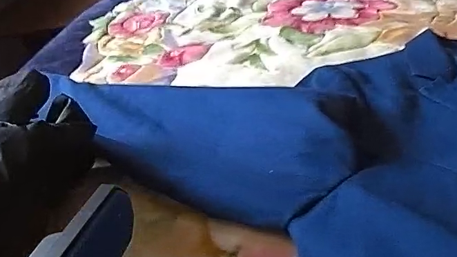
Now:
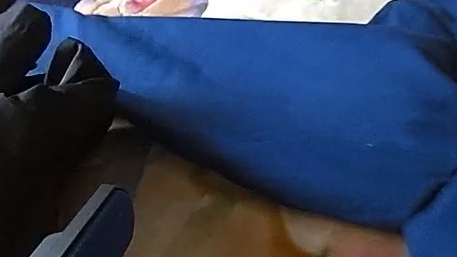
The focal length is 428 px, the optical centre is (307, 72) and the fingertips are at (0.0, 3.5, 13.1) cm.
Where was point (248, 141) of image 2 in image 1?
[187, 170]
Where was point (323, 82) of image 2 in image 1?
[246, 130]
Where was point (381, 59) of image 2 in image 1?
[289, 112]
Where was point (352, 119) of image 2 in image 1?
[261, 154]
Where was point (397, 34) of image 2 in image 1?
[308, 93]
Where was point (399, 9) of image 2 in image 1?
[319, 74]
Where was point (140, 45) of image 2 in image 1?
[118, 106]
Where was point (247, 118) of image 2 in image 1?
[189, 155]
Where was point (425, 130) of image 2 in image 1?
[311, 161]
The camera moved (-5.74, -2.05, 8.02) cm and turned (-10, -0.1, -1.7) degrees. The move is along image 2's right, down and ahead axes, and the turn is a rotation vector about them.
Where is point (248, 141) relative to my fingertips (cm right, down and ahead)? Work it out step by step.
In image 1: (187, 170)
Lens distortion: too large to triangulate
Estimated depth ≈ 22.3 cm
Right of the camera = (x - centre x) × depth / focal length = (248 - 307) × 22.3 / 428 = -3.1 cm
Down from the camera = (y - centre y) × depth / focal length = (141 - 72) × 22.3 / 428 = 3.6 cm
From the fingertips = (right, down, depth) - fingertips = (-3.1, 3.6, 22.3) - (0.0, 3.5, 13.1) = (-3.1, 0.1, 9.2) cm
Between the fingers? no
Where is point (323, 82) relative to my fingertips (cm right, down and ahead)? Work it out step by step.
In image 1: (246, 130)
Lens distortion: small
Corrected for the turn = (246, 130) rotated by (10, 0.1, 1.7) degrees = (247, 53)
Shift in x = 247 - 323 = -76 px
Pixels from centre = 247 - 307 = -60 px
Depth = (focal length × move right - pixels from centre × move ahead) / shift = (428 × (-5.74) - (-60) × 8.02) / (-76) = (-2456.72 - (-481.2)) / (-76) = -1975.52 / (-76) = 26.0 cm
Right of the camera = (x - centre x) × depth / focal length = (323 - 307) × 26.0 / 428 = 1.0 cm
Down from the camera = (y - centre y) × depth / focal length = (82 - 72) × 26.0 / 428 = 0.6 cm
From the fingertips = (right, down, depth) - fingertips = (1.0, 0.6, 26.0) - (0.0, 3.5, 13.1) = (1.0, -2.9, 12.9) cm
Between the fingers? no
